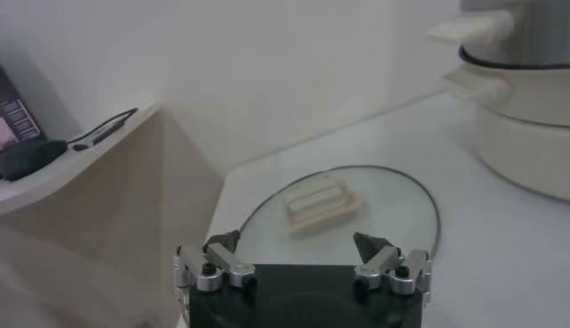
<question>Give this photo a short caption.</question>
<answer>Gripper facing a glass lid</answer>
<question>How far does the lid at pixel (337, 209) lie from the point of view of this shot in centimetres? Return JSON.</question>
<answer>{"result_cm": 37.6}</answer>
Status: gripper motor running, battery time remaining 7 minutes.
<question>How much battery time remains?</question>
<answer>There are 7 minutes of battery time remaining.</answer>
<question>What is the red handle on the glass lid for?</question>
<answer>The handle on the glass lid is cream, not red, and it's for lifting the lid.</answer>
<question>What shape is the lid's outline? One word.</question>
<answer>Round</answer>
